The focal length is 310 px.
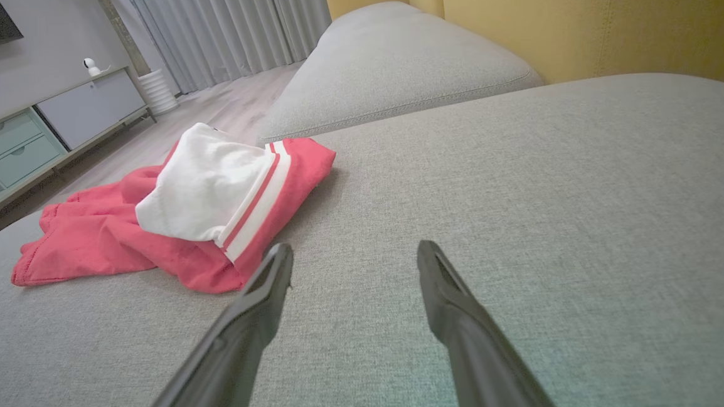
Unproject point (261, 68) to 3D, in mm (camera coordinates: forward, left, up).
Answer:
(3515, 1124, 1499)

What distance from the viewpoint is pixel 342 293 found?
0.174 metres

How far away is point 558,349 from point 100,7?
3.921m

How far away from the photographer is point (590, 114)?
0.288 meters

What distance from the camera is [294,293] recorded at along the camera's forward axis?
0.180 meters

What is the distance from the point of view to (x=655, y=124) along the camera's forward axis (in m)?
0.252

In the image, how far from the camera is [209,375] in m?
0.058

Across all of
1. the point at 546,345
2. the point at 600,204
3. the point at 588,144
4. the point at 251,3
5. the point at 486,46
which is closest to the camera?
the point at 546,345

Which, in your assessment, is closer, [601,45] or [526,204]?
[526,204]

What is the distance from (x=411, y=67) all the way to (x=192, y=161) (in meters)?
0.523

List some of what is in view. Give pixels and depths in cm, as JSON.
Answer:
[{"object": "garment", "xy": [93, 245], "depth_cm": 25.2}]

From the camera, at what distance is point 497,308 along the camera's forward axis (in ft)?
0.492

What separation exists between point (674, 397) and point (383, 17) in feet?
5.337

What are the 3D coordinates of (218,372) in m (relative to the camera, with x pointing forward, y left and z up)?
(0.059, 0.029, -0.034)

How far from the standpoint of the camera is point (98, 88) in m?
2.174

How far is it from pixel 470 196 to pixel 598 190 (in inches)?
3.06

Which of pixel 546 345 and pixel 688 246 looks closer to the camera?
pixel 546 345

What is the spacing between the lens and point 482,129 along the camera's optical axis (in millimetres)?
302
